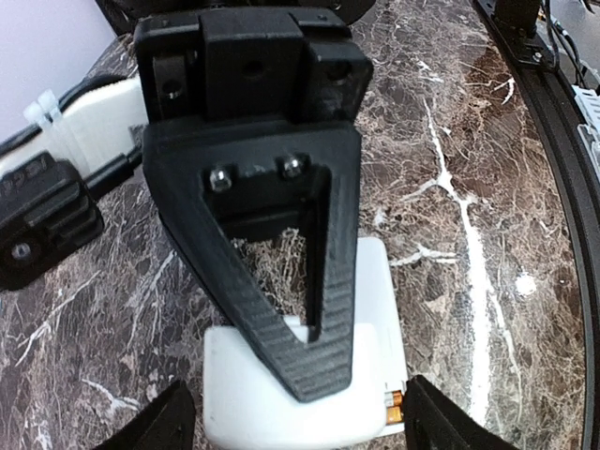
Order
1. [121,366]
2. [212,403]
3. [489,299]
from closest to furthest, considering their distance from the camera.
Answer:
[212,403], [489,299], [121,366]

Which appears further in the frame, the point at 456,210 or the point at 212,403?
the point at 456,210

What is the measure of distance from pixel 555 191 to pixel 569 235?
43 millimetres

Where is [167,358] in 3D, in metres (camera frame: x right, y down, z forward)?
(-0.097, 0.103, 0.224)

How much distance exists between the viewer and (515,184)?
228 millimetres

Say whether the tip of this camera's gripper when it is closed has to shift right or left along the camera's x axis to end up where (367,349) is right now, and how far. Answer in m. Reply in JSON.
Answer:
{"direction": "right", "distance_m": 0.018}

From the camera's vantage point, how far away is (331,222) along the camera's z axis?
0.087m

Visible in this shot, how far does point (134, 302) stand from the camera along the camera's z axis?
0.825 feet

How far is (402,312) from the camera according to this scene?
206mm

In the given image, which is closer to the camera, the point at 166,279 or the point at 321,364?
the point at 321,364

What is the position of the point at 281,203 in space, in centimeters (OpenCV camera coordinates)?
(-0.3, -0.7, 10.2)

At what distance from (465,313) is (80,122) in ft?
0.784

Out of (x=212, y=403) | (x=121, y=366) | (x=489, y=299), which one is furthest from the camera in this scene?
(x=121, y=366)

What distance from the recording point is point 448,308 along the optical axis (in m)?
0.200

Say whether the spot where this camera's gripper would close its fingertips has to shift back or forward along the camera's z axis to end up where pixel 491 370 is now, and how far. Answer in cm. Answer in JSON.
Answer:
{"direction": "forward", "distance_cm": 8.1}

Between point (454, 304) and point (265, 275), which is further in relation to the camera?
point (265, 275)

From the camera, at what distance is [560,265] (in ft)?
0.622

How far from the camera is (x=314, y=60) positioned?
0.078 metres

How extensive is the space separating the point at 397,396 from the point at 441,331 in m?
0.055

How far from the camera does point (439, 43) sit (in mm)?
327

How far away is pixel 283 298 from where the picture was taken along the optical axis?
22.9 cm

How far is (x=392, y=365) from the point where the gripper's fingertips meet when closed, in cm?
10.7

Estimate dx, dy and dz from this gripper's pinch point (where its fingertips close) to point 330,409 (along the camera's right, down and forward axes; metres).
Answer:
(0.007, -0.007, -0.019)

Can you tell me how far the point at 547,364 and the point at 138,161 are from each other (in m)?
0.271

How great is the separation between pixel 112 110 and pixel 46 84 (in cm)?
58.8

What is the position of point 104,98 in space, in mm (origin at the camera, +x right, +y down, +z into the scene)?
(-62, -42, 88)

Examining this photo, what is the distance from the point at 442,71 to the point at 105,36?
718 mm
